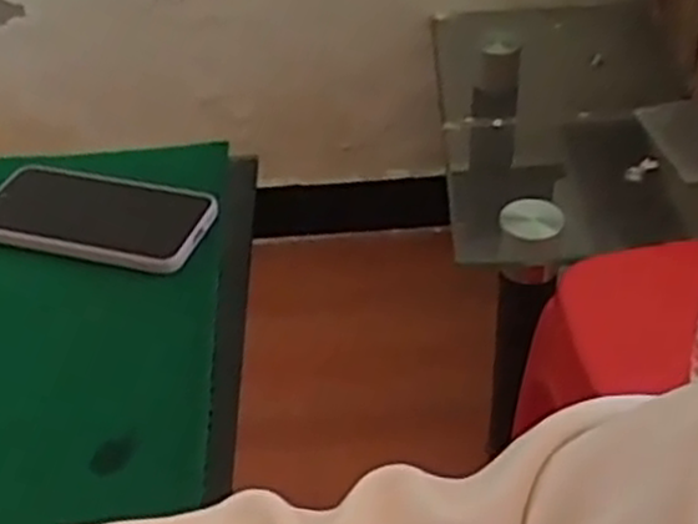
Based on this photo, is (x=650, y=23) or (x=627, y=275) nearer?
(x=627, y=275)

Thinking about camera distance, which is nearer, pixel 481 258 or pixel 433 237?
pixel 481 258

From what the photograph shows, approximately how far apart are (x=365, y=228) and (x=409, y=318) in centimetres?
18.2

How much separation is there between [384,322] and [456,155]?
1.022ft

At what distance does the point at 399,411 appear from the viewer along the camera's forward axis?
5.290ft

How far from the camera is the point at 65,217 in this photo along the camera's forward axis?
674 mm

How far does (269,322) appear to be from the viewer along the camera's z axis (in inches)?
66.40

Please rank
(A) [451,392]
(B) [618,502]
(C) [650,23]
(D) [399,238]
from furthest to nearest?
(D) [399,238] > (A) [451,392] > (C) [650,23] > (B) [618,502]

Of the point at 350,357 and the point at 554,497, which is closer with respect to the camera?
the point at 554,497

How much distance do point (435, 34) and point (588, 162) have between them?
0.32 m

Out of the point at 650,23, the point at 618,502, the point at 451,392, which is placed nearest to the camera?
the point at 618,502

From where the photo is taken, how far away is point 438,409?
1586 mm

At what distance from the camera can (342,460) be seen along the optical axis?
1.52 metres

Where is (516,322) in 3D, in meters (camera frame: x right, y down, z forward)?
(0.204, 0.074, 1.204)

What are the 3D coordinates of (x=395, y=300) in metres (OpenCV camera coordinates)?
(0.082, 0.067, 1.741)

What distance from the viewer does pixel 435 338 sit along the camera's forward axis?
1683 millimetres

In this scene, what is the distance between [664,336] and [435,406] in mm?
547

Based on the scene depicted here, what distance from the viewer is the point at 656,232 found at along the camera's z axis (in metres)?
1.42

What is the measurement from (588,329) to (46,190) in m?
0.64

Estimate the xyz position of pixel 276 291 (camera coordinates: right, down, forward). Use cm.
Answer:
(-12.6, 5.1, 172.1)

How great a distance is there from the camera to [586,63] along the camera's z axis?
1.39 metres

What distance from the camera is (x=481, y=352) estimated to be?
1.61 meters

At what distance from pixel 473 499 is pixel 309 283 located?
1365 mm
